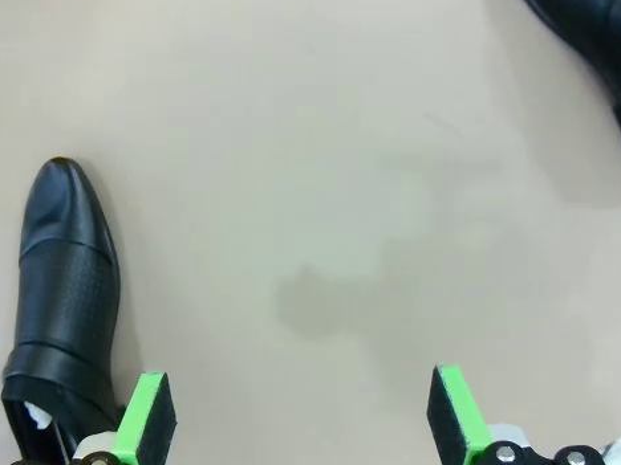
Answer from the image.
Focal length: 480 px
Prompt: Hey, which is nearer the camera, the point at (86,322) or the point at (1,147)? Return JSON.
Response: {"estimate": "point at (86,322)"}

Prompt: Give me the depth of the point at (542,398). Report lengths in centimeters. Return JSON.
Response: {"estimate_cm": 33}

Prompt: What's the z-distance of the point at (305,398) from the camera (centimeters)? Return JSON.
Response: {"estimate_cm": 34}

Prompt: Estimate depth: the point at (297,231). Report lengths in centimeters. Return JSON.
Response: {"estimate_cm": 34}

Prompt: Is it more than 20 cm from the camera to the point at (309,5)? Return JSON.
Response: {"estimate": true}

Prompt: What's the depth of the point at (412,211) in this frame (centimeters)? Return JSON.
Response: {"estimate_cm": 33}

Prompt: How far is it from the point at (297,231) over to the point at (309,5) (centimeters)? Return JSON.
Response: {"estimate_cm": 17}

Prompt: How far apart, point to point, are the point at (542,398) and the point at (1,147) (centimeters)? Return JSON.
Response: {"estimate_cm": 49}

